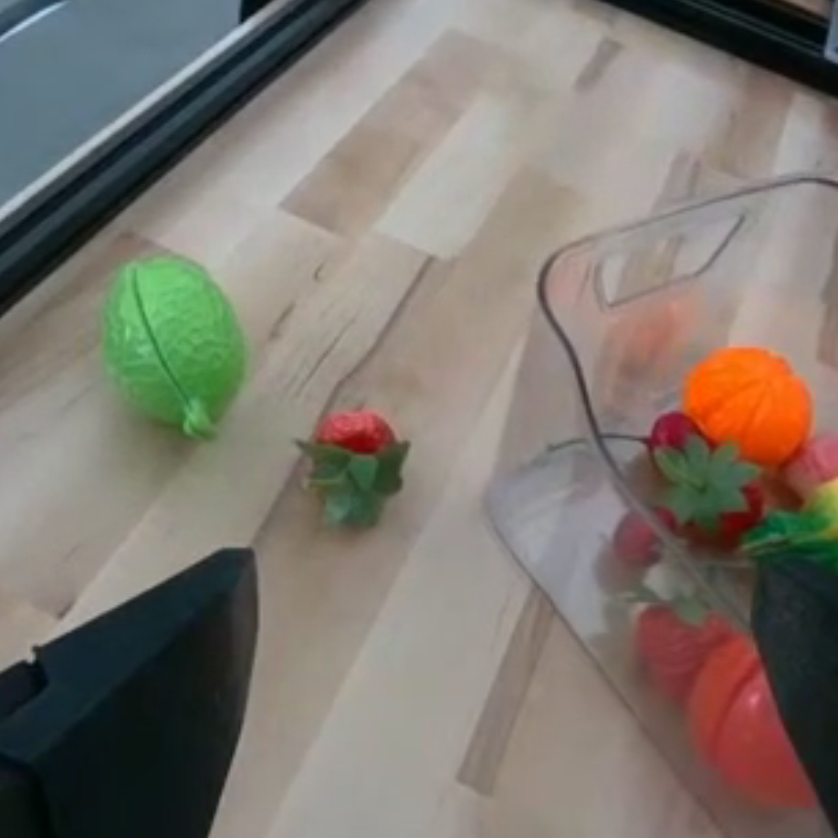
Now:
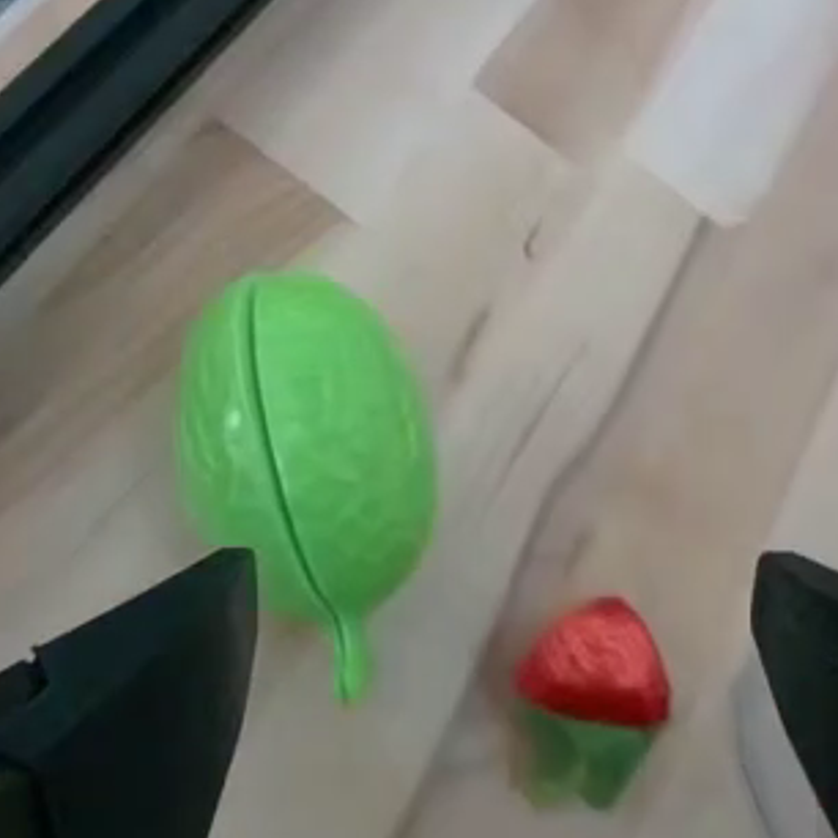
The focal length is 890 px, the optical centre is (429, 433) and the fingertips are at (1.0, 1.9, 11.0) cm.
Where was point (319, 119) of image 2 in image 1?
[188, 226]
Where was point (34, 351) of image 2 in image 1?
[26, 338]
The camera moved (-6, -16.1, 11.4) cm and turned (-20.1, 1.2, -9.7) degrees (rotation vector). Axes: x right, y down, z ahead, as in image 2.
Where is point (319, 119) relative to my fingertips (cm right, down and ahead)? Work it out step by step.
Match in image 1: (188, 226)
Lens distortion: small
Corrected for the turn = (188, 226) rotated by (20.1, -1.2, 9.7) degrees = (199, -201)
Shift in y = -201 - 119 = -320 px
Pixels from centre = -201 - 433 = -634 px
Depth = (focal length * move down - pixels from centre * move ahead) / shift = (890 * (-16.1) - (-634) * 11.4) / (-320) = (-14329 - (-7227.6)) / (-320) = -7101.4 / (-320) = 22.2 cm
Right of the camera = (x - centre x) * depth / focal length = (319 - 429) * 22.2 / 890 = -2.7 cm
Down from the camera = (y - centre y) * depth / focal length = (119 - 433) * 22.2 / 890 = -7.8 cm
From the fingertips = (right, down, depth) - fingertips = (-2.7, -7.8, 22.2) - (1.0, 1.9, 11.0) = (-3.7, -9.7, 11.2) cm
Between the fingers? no
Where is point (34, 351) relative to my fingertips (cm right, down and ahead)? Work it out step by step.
Match in image 1: (26, 338)
Lens distortion: small
Corrected for the turn = (26, 338) rotated by (20.1, -1.2, 9.7) degrees = (5, -88)
Shift in y = -88 - 351 = -439 px
Pixels from centre = -88 - 433 = -521 px
Depth = (focal length * move down - pixels from centre * move ahead) / shift = (890 * (-16.1) - (-521) * 11.4) / (-439) = (-14329 - (-5939.4)) / (-439) = -8389.6 / (-439) = 19.1 cm
Right of the camera = (x - centre x) * depth / focal length = (34 - 429) * 19.1 / 890 = -8.5 cm
Down from the camera = (y - centre y) * depth / focal length = (351 - 433) * 19.1 / 890 = -1.8 cm
From the fingertips = (right, down, depth) - fingertips = (-8.5, -1.8, 19.1) - (1.0, 1.9, 11.0) = (-9.5, -3.7, 8.1) cm
Between the fingers? no
